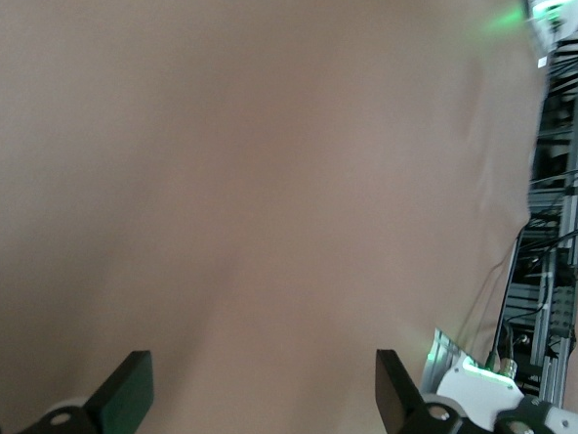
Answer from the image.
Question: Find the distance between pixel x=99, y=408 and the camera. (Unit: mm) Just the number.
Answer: 114

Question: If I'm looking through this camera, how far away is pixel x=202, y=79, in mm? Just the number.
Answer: 323

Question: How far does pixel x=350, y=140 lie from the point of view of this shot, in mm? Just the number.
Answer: 450

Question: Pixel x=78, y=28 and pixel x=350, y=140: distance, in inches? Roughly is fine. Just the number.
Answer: 12

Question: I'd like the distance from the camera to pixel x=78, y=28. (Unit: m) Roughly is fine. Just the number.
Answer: 0.26

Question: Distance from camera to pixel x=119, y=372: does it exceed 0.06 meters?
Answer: yep

